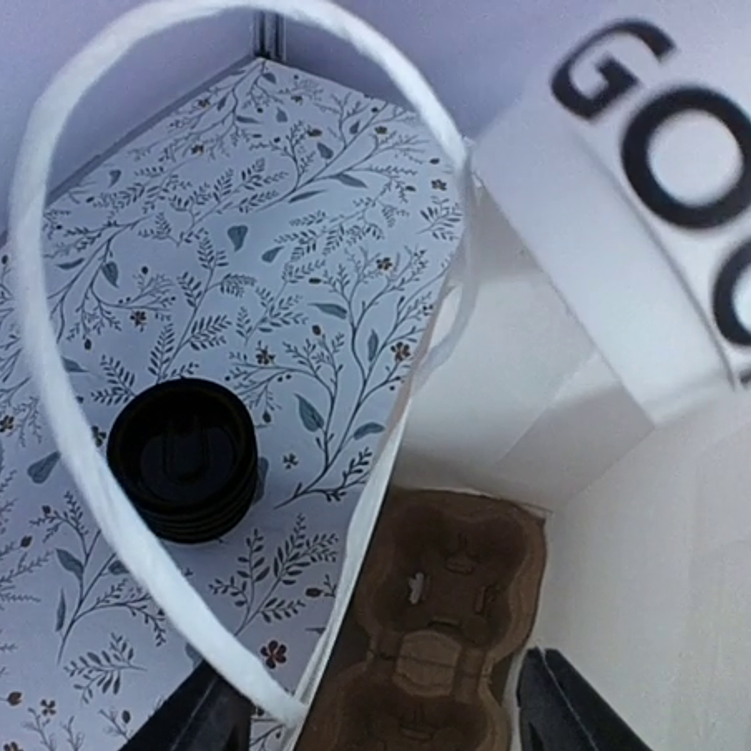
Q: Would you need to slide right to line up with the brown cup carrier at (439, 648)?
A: Yes
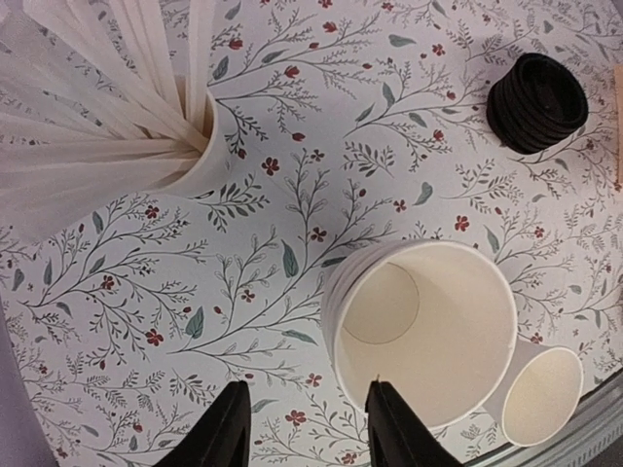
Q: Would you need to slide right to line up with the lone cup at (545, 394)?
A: Yes
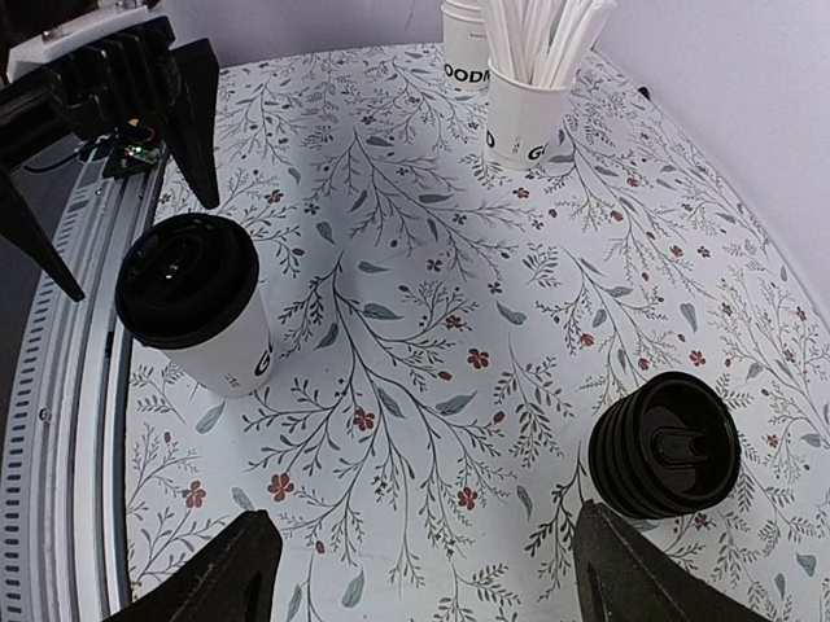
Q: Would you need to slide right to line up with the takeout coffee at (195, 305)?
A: No
